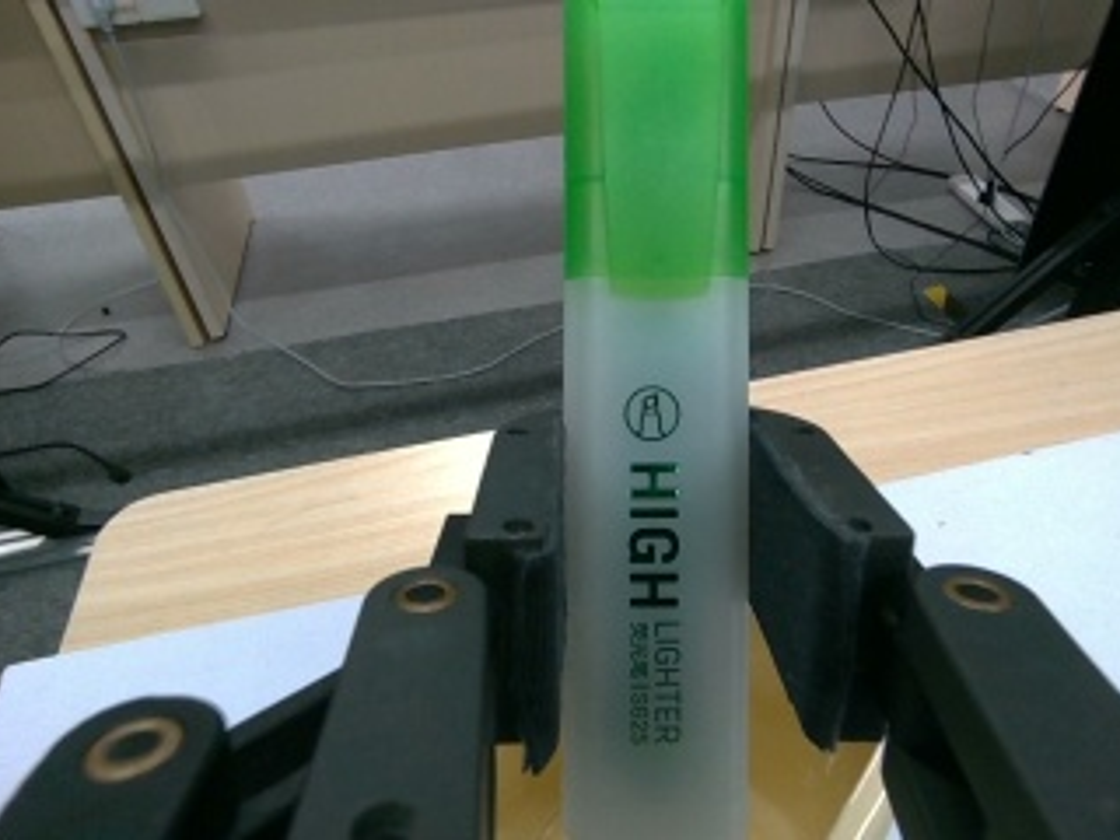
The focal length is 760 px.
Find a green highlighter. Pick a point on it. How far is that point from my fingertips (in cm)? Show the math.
Where the fingertips would meet: at (656, 471), depth: about 11.4 cm
Green highlighter: at (656, 50), depth: about 8.5 cm
Ahead = object depth - fingertip depth = 8.5 - 11.4 = -2.9 cm
Right of the fingertips: about -0.2 cm
Down from the fingertips: about -4.9 cm
Total distance = sqrt(ahead^2 + right^2 + down^2) = sqrt((-2.9)^2 + (-0.2)^2 + (-4.9)^2) = 5.7 cm
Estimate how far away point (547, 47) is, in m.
1.336
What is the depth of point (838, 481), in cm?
8.3
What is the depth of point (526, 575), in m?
0.072
